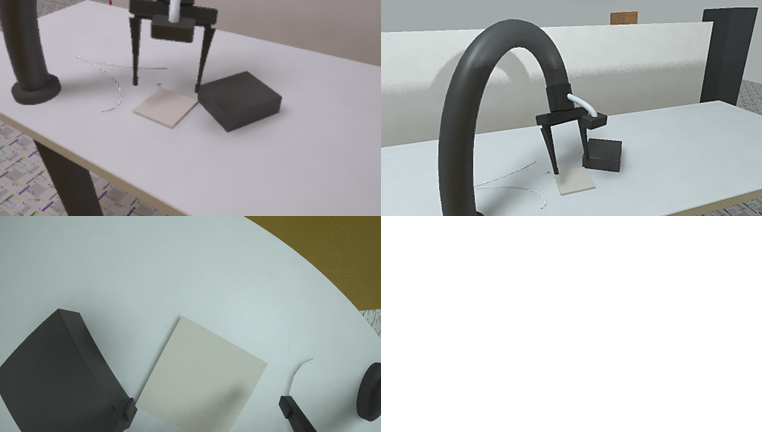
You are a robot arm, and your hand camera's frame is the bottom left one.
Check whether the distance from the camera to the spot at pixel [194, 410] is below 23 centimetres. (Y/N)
Y
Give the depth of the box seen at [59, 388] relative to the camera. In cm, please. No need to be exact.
I'd say 12 centimetres.
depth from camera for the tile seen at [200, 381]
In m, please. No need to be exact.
Close to 0.16 metres.
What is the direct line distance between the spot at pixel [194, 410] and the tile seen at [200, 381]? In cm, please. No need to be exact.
roughly 3 centimetres
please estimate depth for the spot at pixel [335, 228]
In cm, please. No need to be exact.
It's about 39 centimetres away.
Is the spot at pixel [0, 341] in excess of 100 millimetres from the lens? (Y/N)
Y
